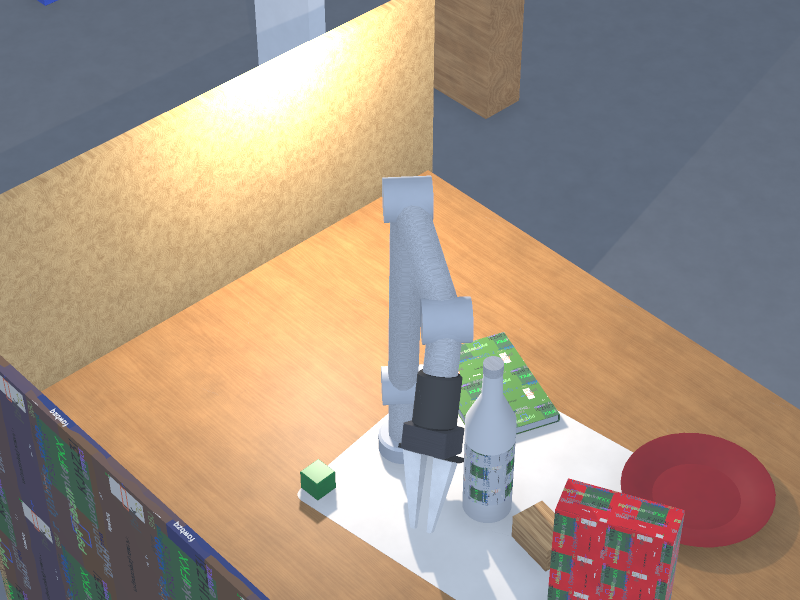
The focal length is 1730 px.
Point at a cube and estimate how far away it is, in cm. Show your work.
Location: (318, 479)
Opposite edges: (304, 489), (331, 469)
Apparent size = √((331 − 304)² + (489 − 469)²) = 34 px
Physical size ≈ 5.3 cm
Distance = focal length × physical size / apparent size = 1730 × 5.3 / 34 = 269.7 cm
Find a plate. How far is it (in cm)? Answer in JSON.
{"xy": [703, 486], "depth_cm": 269.8}
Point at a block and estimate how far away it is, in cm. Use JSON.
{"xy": [535, 532], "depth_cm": 257.4}
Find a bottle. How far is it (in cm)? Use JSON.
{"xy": [489, 449], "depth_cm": 254.1}
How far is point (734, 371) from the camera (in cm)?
289.7
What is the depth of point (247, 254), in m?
3.061
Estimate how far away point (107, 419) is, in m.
2.816
